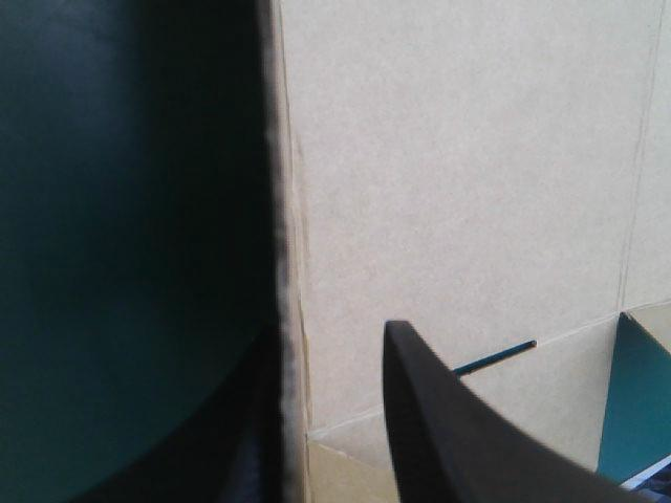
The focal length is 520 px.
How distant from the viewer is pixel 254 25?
0.509 ft

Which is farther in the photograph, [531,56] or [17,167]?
[531,56]

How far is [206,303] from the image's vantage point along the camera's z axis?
17.0 centimetres

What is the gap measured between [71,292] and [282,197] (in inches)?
2.70

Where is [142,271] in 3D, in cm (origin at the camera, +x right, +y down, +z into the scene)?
(-5.8, 1.4, 15.9)

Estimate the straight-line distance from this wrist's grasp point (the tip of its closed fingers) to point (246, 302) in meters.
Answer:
0.064

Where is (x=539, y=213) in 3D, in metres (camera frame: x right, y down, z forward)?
(0.090, -0.005, 0.227)

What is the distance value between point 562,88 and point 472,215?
0.064 m

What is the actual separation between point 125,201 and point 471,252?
0.135 m

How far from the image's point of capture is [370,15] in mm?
170

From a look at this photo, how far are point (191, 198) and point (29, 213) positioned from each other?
43 millimetres

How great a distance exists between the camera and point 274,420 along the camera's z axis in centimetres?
9.1

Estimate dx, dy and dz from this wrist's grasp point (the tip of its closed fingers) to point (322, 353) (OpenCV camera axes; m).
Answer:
(-0.005, 0.017, 0.075)

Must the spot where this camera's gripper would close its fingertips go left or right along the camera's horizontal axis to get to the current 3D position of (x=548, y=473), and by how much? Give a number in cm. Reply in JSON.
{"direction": "right", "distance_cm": 2.4}

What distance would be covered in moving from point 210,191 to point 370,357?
9.4 centimetres

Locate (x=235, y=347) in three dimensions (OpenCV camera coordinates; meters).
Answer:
(-0.033, 0.042, 0.179)

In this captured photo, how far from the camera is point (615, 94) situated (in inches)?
8.97

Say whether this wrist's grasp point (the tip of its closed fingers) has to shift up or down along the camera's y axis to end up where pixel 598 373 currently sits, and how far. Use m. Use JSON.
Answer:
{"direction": "down", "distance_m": 0.048}

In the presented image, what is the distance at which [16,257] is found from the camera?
0.144 m

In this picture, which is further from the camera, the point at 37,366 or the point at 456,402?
the point at 37,366

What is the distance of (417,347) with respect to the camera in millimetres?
101

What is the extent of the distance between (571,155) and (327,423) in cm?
15.3

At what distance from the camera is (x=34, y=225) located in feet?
0.471

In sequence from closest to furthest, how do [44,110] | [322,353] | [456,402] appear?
[456,402] < [44,110] < [322,353]

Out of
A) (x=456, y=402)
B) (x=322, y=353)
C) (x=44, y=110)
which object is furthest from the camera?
(x=322, y=353)

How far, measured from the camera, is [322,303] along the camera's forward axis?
18.8 centimetres
